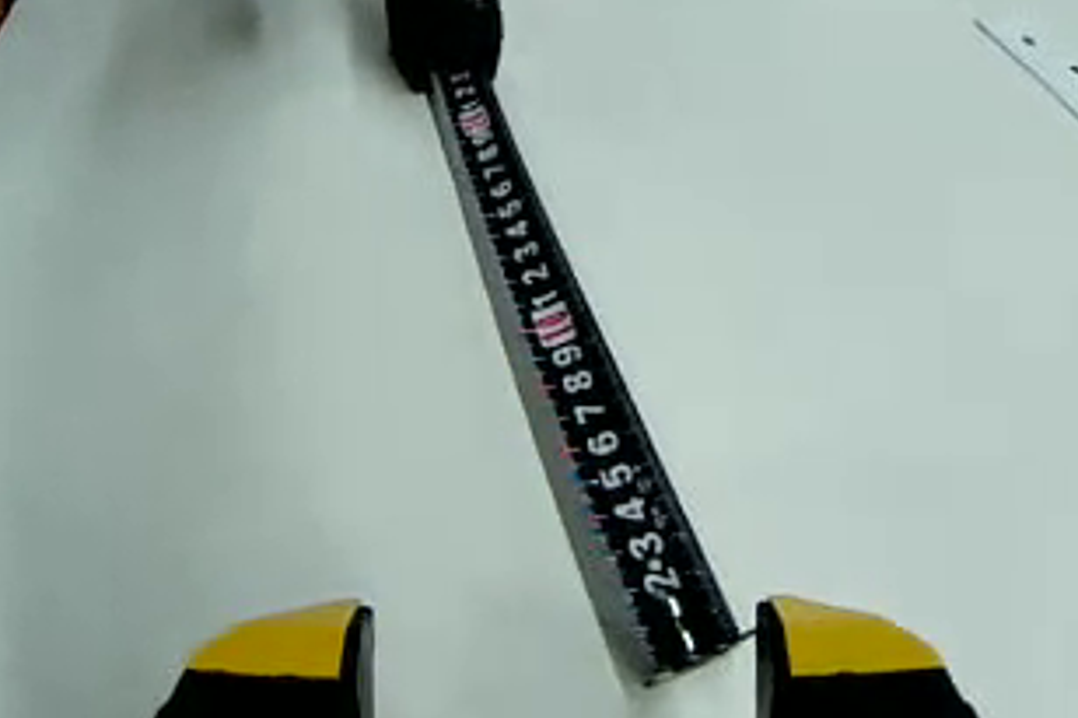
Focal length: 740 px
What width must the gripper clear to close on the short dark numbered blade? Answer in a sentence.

For the short dark numbered blade, the width is 2.8 centimetres.

